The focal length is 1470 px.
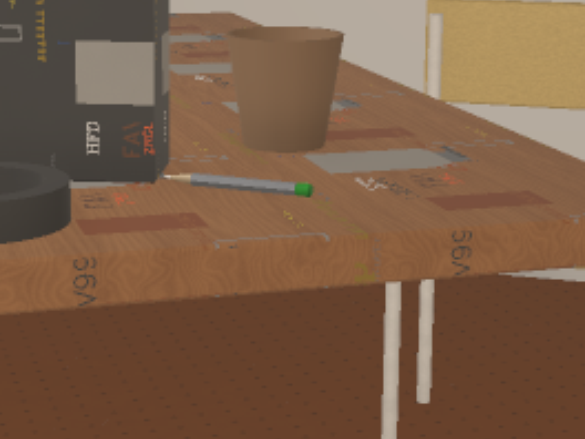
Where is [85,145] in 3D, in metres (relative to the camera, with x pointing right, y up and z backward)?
(-0.133, 0.047, -0.940)

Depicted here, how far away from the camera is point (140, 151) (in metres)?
0.938

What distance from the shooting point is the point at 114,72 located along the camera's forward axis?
3.040 feet

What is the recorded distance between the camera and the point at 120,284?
792 millimetres

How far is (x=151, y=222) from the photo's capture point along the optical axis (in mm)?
848

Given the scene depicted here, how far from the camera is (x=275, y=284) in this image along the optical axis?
0.819 meters

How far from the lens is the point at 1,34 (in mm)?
926

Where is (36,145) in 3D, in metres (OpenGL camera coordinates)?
(-0.164, 0.048, -0.942)

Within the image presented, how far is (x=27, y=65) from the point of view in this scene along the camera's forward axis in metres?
0.929

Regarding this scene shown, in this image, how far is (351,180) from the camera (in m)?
0.959

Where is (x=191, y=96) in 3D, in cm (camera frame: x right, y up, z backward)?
(-8.7, 10.6, -126.3)

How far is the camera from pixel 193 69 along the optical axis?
4.622 ft
